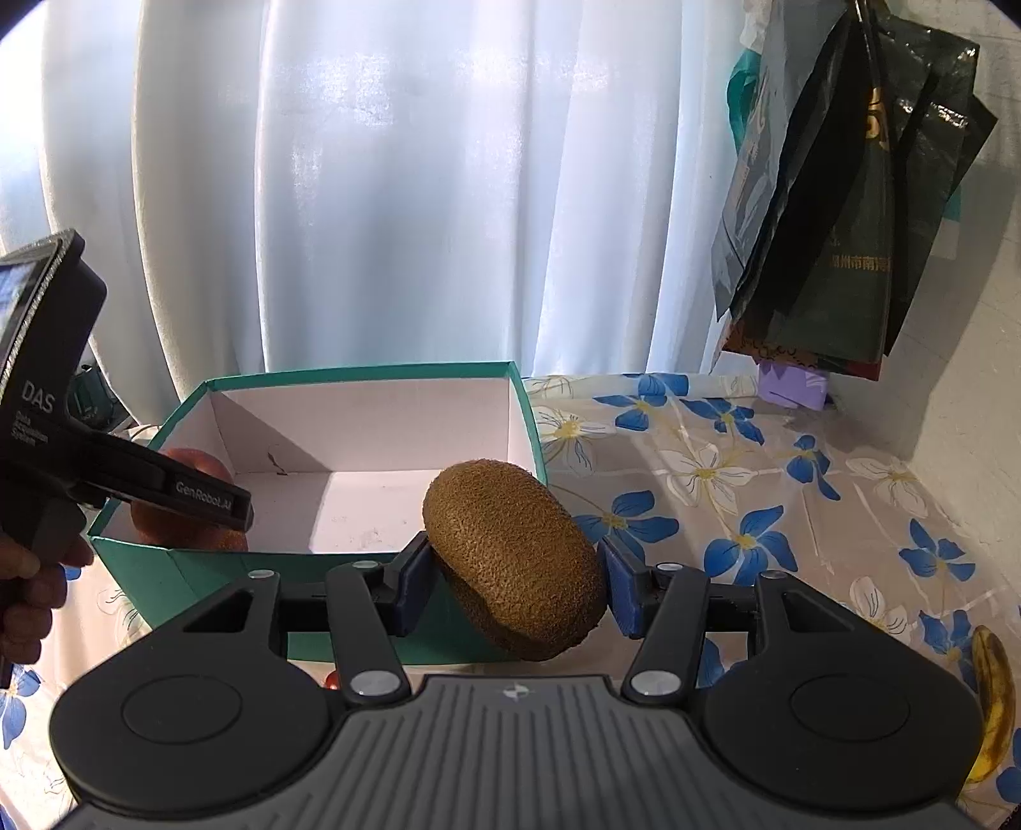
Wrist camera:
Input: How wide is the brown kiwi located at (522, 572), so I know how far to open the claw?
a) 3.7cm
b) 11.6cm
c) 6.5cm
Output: a)
